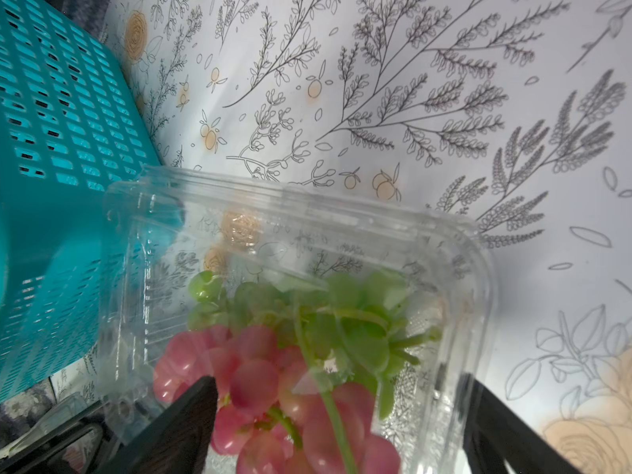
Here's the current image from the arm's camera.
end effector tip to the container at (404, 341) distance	4 centimeters
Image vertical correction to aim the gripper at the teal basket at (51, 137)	up
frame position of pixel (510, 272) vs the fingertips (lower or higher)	higher
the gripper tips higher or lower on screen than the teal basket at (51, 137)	lower
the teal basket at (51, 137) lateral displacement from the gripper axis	left: 16 centimeters
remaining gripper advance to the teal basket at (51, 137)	10 centimeters
